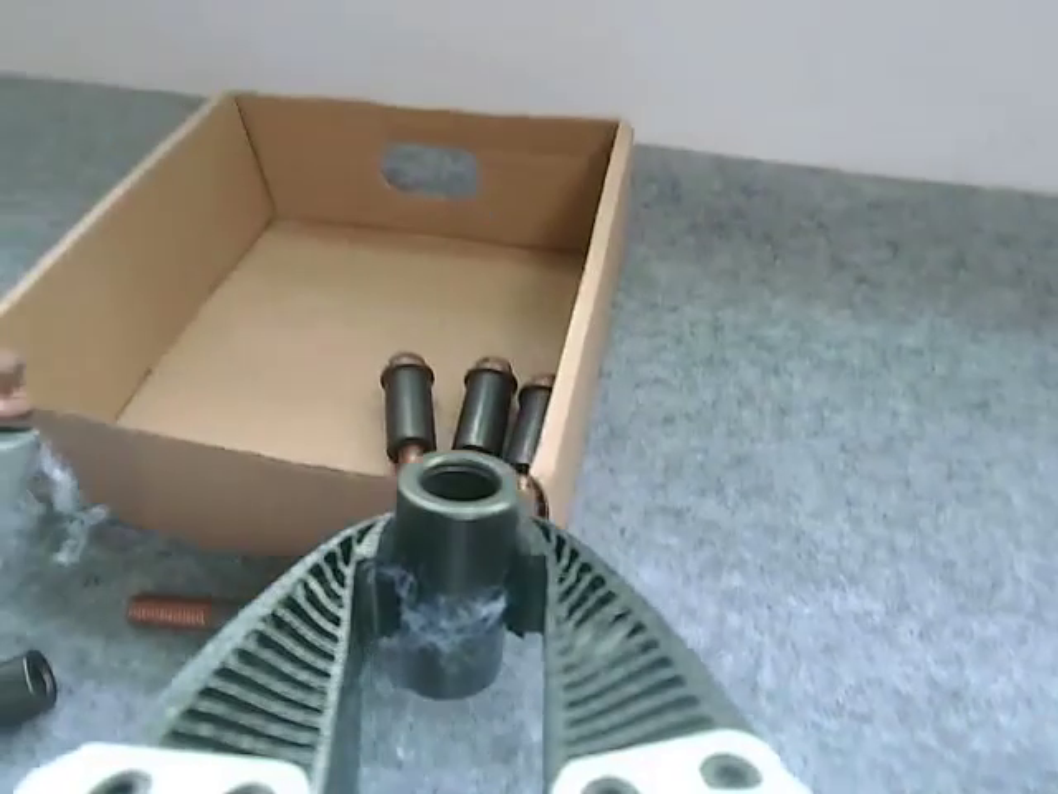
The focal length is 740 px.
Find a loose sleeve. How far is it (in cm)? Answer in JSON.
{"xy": [25, 682], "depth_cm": 21.3}
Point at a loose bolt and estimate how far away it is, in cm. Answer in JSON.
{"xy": [174, 614], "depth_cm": 23.9}
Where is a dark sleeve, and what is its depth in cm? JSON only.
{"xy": [455, 548], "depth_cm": 10.5}
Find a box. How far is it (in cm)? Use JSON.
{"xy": [587, 316], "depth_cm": 23.1}
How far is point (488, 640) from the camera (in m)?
0.115
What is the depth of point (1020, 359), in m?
0.305
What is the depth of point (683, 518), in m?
0.262
